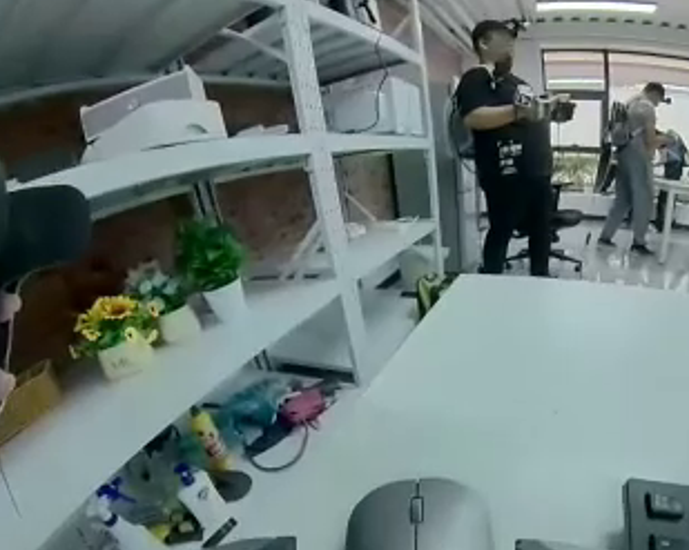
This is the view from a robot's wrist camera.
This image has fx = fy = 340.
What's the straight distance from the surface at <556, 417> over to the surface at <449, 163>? 103.3 inches
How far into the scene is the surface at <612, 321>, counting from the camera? 10.4 inches
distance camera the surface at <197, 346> 32.3 inches
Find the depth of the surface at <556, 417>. 7.1 inches
